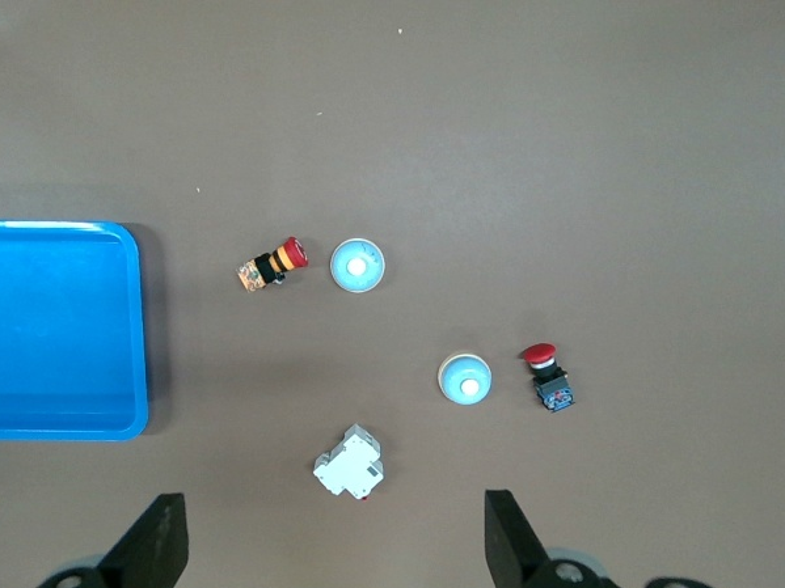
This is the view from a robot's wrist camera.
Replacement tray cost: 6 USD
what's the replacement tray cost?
It's 6 USD.
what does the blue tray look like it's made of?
It looks like plastic.
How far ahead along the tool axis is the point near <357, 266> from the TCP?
0.418 m
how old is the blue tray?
Can't tell its age from a photo.
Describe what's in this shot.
A blue tray sits at the left of a plain grey-brown surface, with two round light-blue objects with white centres, two red-topped switch-like parts and a white blocky part beside it, and dark gripper parts along the bottom edge.
